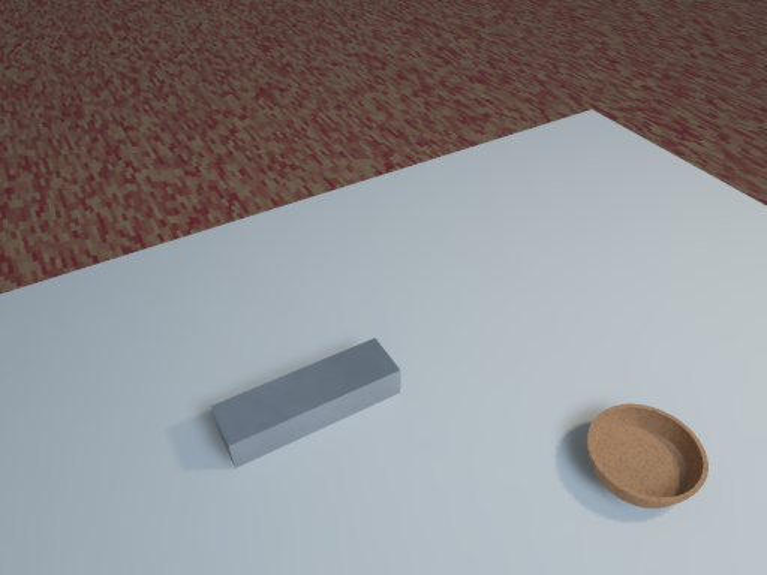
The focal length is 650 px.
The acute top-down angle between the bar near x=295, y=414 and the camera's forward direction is 61 deg.
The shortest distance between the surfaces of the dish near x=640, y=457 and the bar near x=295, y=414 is 12 centimeters.
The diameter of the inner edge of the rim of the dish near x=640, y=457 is 6 centimeters.
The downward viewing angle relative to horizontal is 42 deg.
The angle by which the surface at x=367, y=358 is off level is 0 deg.
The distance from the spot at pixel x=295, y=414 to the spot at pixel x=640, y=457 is 21 centimeters.
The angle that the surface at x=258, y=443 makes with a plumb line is 0 deg.
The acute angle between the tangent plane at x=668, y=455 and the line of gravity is 90 deg.
